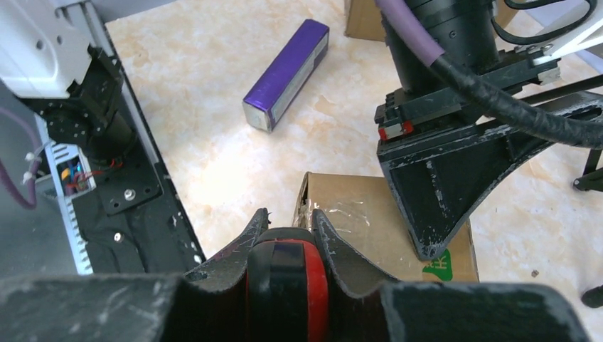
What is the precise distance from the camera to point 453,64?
111 mm

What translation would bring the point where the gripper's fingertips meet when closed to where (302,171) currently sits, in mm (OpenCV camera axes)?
(5, -23, 273)

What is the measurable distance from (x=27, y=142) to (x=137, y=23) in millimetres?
256

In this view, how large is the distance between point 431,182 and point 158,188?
1.105 ft

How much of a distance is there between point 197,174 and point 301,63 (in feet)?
0.702

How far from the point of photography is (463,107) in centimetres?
16.9

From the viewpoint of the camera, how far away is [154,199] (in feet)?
1.285

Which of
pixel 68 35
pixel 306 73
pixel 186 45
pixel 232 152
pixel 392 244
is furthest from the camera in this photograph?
pixel 186 45

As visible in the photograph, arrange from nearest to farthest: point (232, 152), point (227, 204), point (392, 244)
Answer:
point (392, 244)
point (227, 204)
point (232, 152)

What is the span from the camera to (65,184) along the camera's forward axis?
39.3 centimetres

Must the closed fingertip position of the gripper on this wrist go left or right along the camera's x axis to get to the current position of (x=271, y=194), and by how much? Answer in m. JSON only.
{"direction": "left", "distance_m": 0.035}

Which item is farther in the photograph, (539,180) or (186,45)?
(186,45)

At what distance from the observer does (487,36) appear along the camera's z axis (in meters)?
0.166

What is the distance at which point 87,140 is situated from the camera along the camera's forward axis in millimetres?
328

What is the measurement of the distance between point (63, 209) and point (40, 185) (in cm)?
5.4

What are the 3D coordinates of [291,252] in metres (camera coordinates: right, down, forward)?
(-0.003, 0.023, 0.089)

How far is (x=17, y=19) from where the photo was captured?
226mm

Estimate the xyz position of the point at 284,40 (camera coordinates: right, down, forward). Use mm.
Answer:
(-30, -224, 521)

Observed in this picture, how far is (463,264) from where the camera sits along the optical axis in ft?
0.683

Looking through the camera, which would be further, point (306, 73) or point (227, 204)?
point (306, 73)

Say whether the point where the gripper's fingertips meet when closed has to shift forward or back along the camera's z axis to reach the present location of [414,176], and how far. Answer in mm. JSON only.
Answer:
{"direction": "forward", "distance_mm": 26}

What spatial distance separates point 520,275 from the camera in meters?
0.376

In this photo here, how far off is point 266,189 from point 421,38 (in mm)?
317

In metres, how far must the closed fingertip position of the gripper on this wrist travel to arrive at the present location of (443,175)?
0.089

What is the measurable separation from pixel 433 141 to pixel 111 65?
13.03 inches

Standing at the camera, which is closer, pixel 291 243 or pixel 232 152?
pixel 291 243

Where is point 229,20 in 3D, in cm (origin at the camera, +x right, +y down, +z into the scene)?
(-12.7, -26.7, 53.5)
